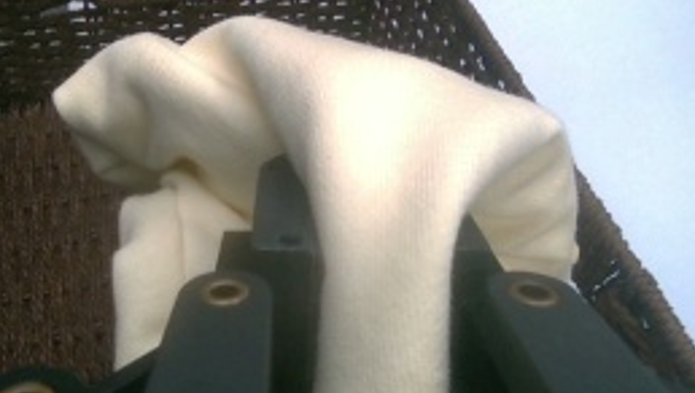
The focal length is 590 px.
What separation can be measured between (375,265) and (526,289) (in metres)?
0.02

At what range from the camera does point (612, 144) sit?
396 millimetres

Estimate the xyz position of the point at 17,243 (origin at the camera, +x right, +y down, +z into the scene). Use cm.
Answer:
(-16.8, 2.4, 28.2)

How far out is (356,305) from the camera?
81 millimetres

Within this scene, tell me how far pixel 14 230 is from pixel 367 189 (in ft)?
0.87

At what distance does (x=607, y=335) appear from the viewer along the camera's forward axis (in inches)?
2.71

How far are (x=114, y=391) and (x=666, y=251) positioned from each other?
1.158 feet

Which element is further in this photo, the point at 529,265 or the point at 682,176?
the point at 682,176

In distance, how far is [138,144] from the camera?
5.26 inches

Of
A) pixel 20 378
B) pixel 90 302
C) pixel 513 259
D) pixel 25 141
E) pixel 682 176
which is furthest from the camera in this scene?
pixel 682 176

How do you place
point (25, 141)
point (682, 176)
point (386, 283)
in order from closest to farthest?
point (386, 283)
point (25, 141)
point (682, 176)

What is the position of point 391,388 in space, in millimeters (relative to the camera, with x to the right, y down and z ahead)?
(5, 25, 78)

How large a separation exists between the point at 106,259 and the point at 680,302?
30.2 centimetres

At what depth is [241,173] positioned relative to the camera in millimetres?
119

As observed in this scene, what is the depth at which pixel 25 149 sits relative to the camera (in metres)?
0.31

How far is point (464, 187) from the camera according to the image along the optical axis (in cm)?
8.8

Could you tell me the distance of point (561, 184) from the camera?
0.12 m

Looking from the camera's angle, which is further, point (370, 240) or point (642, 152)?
point (642, 152)

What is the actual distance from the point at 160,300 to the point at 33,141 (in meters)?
0.25

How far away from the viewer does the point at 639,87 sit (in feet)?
1.43

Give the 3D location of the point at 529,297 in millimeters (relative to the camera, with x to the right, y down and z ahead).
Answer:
(22, 12, 76)

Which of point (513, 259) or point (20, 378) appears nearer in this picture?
point (20, 378)

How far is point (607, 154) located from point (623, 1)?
181 mm
